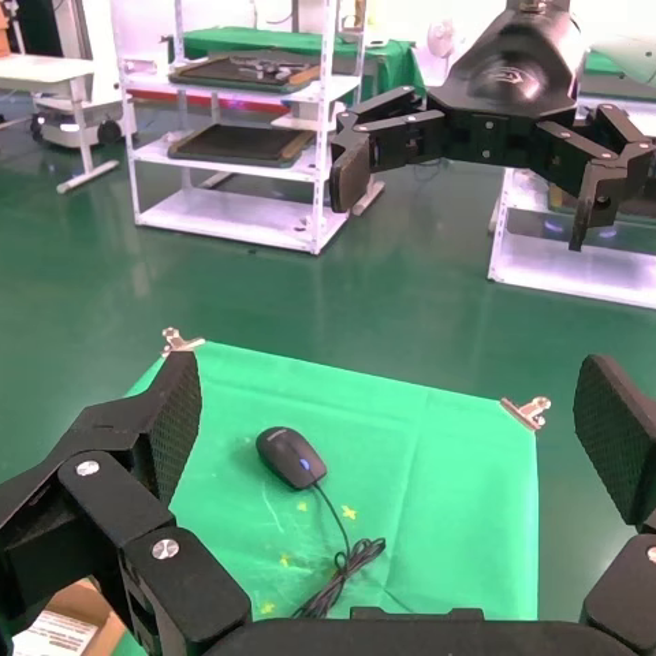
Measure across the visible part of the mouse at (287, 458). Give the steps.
Actual size ≈ 9.3 cm
Edge pixels: (274, 472), (306, 440)
Size in pixels = √((306 − 274)² + (472 − 440)²) = 45 px
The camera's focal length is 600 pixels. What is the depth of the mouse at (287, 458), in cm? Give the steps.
Distance from the camera = focal length × actual size ÷ size in pixels = 600 × 9.3 ÷ 45 = 124.0 cm
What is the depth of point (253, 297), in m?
2.37
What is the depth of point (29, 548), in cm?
9.6
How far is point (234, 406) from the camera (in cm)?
143.5
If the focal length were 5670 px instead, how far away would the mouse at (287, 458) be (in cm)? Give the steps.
Distance from the camera = focal length × actual size ÷ size in pixels = 5670 × 9.3 ÷ 45 = 1171.8 cm
